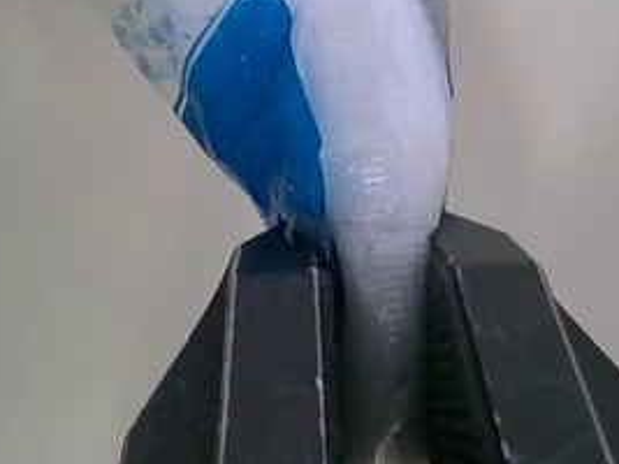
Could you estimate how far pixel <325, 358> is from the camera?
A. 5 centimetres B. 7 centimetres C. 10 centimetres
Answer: B
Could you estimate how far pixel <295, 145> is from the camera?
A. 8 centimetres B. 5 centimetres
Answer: A
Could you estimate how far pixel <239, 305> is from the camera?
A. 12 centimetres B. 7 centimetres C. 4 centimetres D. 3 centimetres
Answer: B
